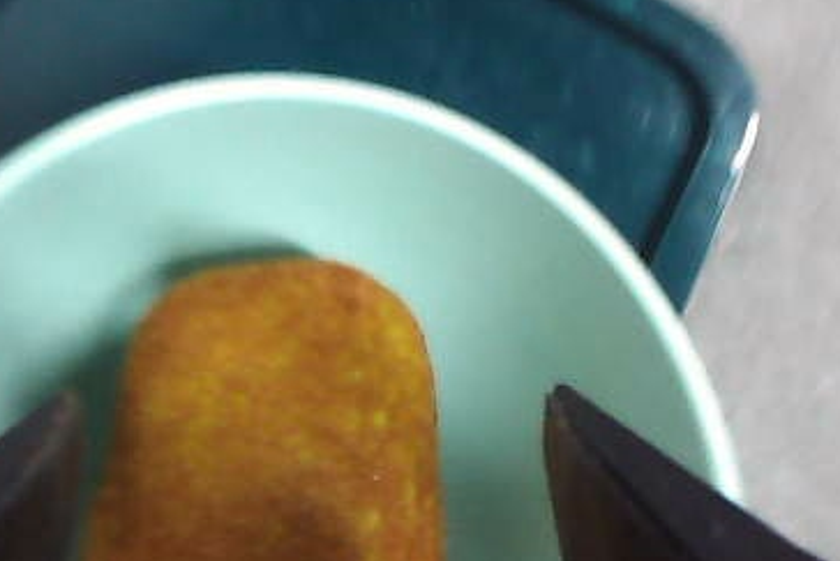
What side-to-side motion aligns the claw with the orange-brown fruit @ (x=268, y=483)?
0.3 inches to the left to line up with the orange-brown fruit @ (x=268, y=483).
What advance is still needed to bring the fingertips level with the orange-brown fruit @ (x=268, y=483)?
0.7 inches from the fingertips.
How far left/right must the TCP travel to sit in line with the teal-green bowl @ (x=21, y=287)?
Roughly 1.9 inches to the left for the teal-green bowl @ (x=21, y=287).
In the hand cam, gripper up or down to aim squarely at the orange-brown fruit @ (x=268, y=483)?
That's a move down.
